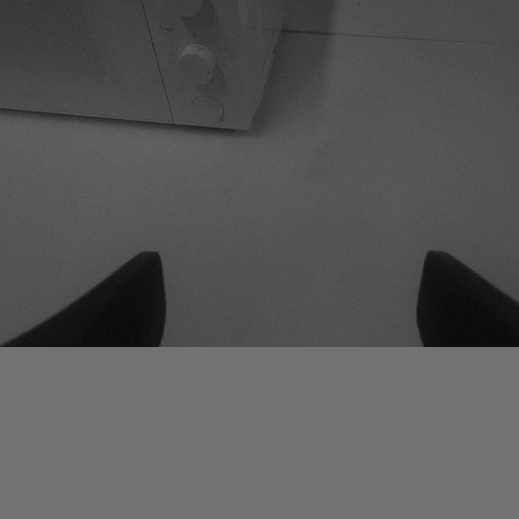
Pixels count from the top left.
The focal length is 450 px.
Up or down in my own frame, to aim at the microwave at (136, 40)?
up
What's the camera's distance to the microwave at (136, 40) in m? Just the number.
0.461
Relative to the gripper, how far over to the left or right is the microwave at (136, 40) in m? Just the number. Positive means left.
0.148
